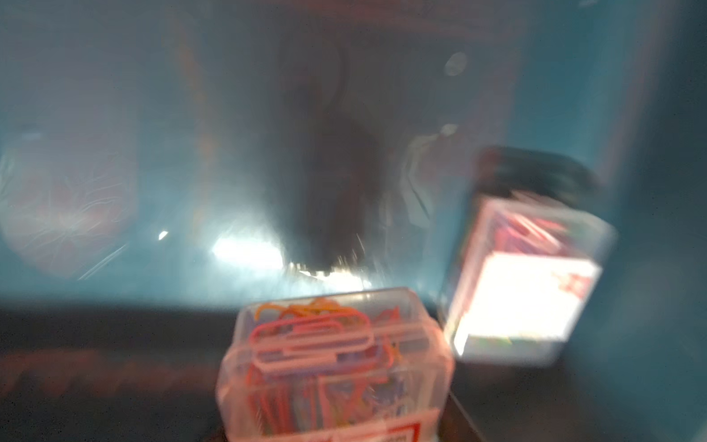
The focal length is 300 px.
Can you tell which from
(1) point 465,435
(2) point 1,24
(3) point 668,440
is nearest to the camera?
(1) point 465,435

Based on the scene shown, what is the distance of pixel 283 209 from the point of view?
13.0 cm

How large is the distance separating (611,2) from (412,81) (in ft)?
0.260

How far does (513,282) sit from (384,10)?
11.4 cm

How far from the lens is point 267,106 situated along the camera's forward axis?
0.115 meters

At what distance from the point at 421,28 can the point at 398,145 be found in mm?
41

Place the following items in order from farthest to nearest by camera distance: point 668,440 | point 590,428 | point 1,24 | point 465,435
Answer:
1. point 590,428
2. point 668,440
3. point 1,24
4. point 465,435

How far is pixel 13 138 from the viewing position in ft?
0.347

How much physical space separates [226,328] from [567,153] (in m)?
0.177

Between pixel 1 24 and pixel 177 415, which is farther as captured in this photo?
pixel 177 415

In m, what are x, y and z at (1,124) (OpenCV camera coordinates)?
(-0.128, -0.033, 0.104)

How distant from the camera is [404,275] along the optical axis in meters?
0.149

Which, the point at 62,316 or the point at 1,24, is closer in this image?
the point at 1,24

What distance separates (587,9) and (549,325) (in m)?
0.123

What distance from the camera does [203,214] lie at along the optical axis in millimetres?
126

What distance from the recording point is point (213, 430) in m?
0.070

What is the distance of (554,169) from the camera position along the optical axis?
0.141 m

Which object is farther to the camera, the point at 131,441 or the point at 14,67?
the point at 131,441

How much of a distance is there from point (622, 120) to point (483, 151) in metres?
0.062

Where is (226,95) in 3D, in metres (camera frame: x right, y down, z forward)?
(-0.048, -0.044, 0.112)

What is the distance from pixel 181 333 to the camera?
0.144 m

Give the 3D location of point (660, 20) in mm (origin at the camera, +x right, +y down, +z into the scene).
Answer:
(117, -71, 119)

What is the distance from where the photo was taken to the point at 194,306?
0.140 metres
